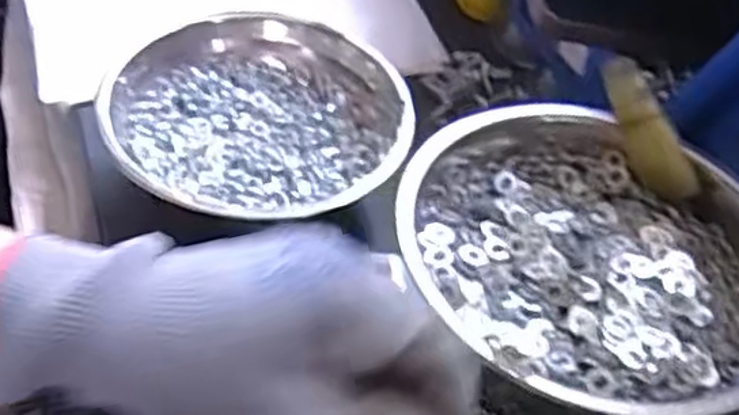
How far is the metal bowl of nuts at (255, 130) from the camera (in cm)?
49.5
